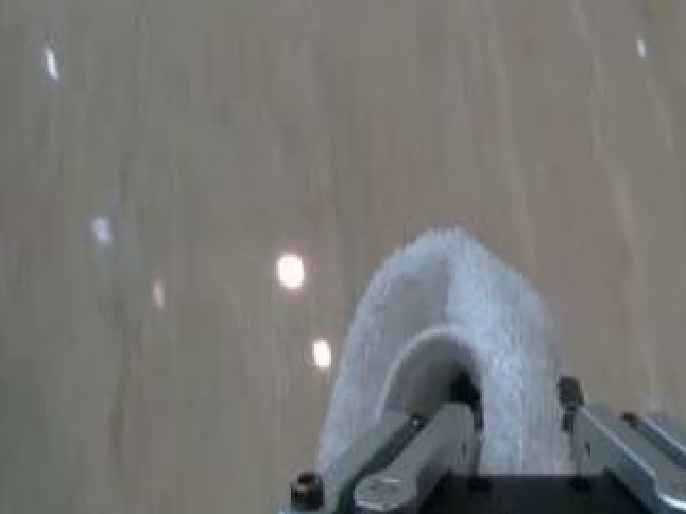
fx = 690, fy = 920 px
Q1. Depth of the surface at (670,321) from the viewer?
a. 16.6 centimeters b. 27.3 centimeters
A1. b

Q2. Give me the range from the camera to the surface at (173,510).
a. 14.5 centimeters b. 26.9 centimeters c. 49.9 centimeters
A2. b

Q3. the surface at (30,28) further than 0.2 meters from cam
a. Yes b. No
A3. a

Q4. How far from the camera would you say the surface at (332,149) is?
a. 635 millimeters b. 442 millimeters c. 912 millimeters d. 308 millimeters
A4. d

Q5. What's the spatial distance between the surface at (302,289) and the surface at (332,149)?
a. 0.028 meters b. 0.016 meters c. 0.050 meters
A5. c

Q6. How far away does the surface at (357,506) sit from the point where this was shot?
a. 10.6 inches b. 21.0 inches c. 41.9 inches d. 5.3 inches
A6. d

